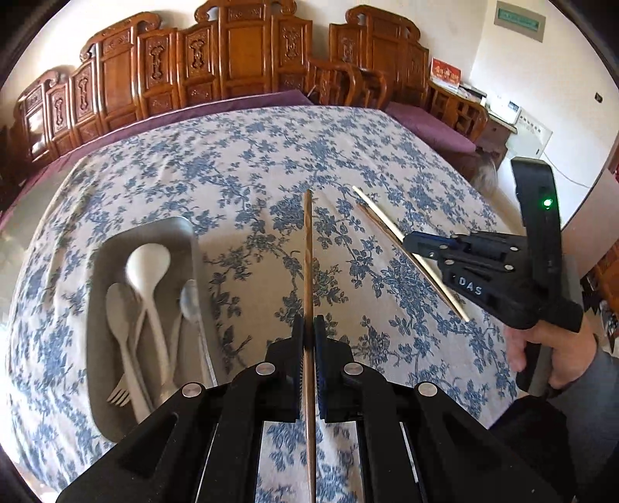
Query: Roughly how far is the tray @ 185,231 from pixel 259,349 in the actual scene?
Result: 14.3cm
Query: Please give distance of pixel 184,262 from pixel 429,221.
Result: 34.4cm
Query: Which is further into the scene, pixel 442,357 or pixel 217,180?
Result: pixel 217,180
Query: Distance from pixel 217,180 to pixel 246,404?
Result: 34.7cm
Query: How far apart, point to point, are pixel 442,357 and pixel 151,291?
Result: 30.1cm
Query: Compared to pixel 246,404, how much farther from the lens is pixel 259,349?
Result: 14.2cm
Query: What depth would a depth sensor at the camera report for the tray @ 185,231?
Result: 22.7cm
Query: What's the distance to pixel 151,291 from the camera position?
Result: 19.0cm
